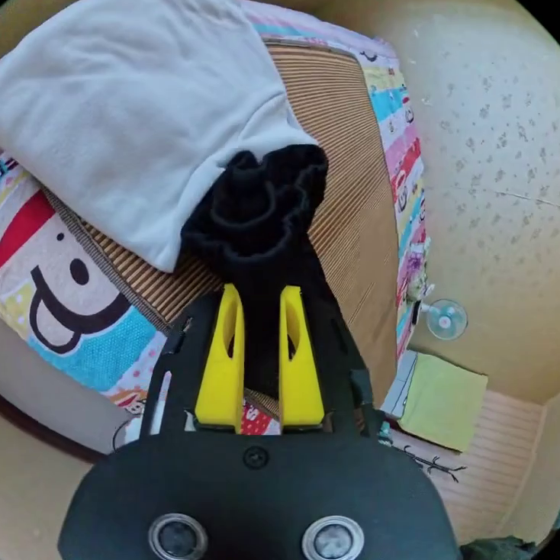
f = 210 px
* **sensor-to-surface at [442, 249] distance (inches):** 54.7
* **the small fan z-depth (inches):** 57.4
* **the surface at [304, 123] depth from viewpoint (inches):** 13.5
